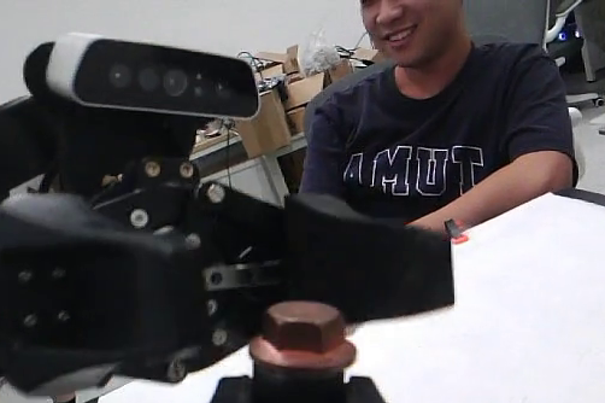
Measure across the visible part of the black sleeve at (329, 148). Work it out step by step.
Real span ≈ 6.9 cm
Endpoints: (308, 146), (344, 150)
Span in the image = √((344 - 308)² + (150 - 146)²) = 36 px
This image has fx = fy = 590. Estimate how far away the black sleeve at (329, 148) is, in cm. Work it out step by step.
Distance from the camera = focal length · real span / span in the image = 590 · 6.9 / 36 = 113.1 cm
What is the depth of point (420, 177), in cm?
98.4
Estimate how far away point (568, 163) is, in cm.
81.1
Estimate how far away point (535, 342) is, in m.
0.48
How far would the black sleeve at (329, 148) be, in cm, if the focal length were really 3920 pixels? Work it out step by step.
Distance from the camera = focal length · real span / span in the image = 3920 · 6.9 / 36 = 751.3 cm
